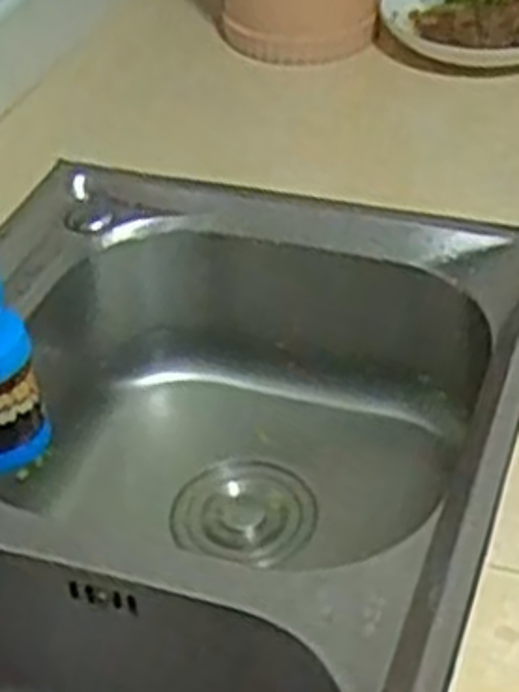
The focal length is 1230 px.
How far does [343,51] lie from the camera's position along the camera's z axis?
3.848ft

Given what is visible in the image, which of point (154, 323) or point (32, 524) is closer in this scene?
point (32, 524)

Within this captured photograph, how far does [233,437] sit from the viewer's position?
3.328ft

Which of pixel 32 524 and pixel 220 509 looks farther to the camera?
pixel 220 509

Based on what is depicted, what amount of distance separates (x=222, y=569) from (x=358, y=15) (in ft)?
2.09

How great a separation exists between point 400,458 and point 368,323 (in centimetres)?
11.3

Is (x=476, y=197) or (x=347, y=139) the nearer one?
(x=476, y=197)

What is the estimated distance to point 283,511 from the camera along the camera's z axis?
3.026ft

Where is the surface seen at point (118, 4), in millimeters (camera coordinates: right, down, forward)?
(-144, -351, 1261)

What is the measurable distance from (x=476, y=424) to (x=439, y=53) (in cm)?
39.4

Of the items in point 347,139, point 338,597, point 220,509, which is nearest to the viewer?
point 338,597

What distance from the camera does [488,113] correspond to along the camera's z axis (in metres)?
1.07

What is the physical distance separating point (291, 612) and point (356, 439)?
0.30 meters

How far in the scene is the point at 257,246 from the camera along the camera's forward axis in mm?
998

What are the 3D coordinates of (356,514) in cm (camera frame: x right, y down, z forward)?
(7.7, 13.3, 97.4)

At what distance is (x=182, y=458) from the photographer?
1.03 metres

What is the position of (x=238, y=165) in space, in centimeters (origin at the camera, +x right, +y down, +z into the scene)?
(-1.9, -16.4, 112.0)

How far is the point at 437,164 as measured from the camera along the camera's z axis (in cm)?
101.0

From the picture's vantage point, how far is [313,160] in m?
1.07

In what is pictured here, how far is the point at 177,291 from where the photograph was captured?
102.1 centimetres

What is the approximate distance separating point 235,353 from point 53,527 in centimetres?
30.5

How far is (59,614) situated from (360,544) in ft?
0.91

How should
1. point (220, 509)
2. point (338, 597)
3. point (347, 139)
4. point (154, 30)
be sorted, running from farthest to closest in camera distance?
point (154, 30) → point (347, 139) → point (220, 509) → point (338, 597)
